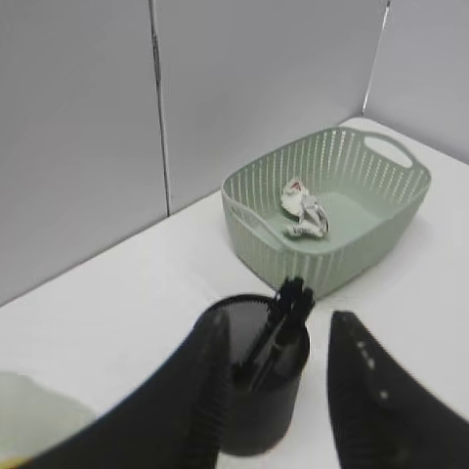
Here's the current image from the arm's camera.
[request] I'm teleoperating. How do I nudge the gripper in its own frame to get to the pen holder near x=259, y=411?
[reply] left by 0.4 inches, down by 5.9 inches, forward by 5.7 inches
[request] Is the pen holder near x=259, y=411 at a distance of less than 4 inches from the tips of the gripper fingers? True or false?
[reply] false
